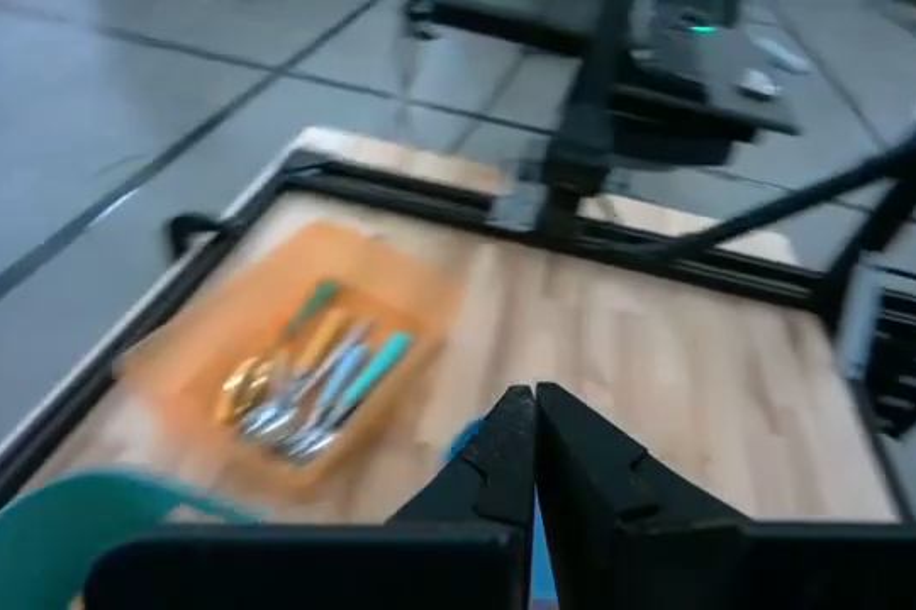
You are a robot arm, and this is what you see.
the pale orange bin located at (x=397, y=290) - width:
29 centimetres
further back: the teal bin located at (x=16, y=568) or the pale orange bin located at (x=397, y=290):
the pale orange bin
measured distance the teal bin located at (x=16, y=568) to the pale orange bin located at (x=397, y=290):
40 centimetres
